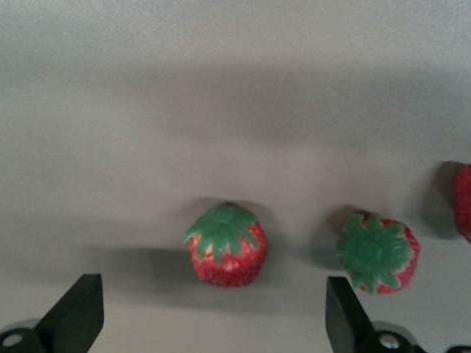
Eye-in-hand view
the strawberry at pixel [227, 237] span across (centimetres) ... 3.0
